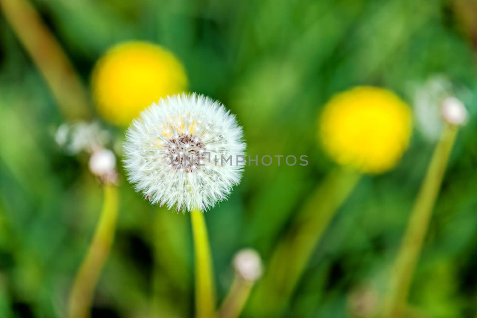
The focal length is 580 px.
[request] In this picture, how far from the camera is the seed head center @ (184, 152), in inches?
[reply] 8.1
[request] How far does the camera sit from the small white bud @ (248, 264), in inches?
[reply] 10.2
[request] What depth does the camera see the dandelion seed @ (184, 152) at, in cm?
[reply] 20.6
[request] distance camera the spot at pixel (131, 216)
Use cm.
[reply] 34.4
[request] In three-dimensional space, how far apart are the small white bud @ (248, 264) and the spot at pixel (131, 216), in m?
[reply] 0.111
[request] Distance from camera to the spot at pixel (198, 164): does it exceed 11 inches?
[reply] no
